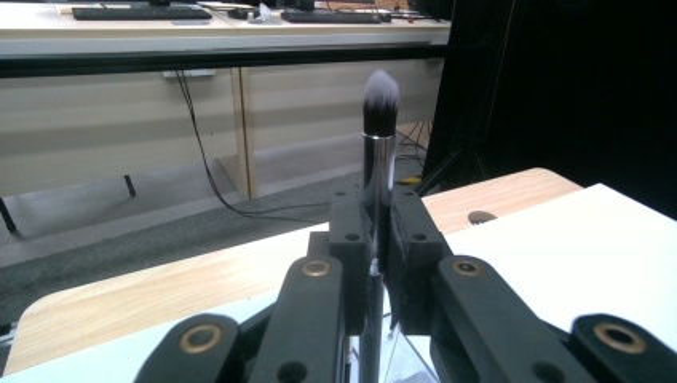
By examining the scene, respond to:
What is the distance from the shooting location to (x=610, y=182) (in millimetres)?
1067

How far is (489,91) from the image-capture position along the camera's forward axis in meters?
1.387

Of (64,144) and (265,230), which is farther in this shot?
(265,230)

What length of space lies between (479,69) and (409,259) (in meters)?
1.431

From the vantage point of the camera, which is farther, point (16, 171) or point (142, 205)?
point (142, 205)

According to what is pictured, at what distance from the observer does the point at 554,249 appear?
43.1cm

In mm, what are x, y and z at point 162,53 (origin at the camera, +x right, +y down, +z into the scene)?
(-413, -322, 802)

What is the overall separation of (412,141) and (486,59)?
90.1 cm

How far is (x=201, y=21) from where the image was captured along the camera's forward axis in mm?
1225

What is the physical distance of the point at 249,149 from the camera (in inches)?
58.19

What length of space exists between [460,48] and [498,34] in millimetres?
176

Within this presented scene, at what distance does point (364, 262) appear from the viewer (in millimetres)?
78

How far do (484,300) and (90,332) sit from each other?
37.8 centimetres

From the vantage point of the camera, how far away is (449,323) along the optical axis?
68 millimetres

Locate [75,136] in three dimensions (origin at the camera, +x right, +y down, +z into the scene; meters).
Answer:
(-0.858, -0.180, 1.119)

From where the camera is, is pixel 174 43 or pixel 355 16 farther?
pixel 355 16

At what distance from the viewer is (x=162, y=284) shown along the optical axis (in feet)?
1.206
